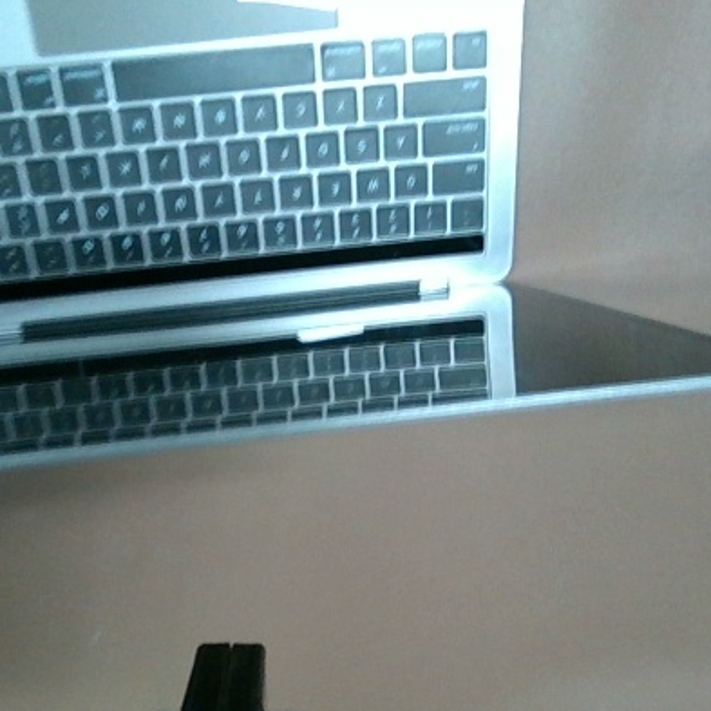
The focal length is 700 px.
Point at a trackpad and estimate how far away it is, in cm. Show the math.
Location: (82, 15)
Edge pixels: (31, 17), (335, 17)
Size in pixels = 335 − 31 = 304 px
Actual size ≈ 13.2 cm
Distance from the camera = focal length × actual size / size in pixels = 700 × 13.2 / 304 = 30.4 cm
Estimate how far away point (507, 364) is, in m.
0.24
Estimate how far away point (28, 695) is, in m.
0.45
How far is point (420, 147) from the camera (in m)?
0.34
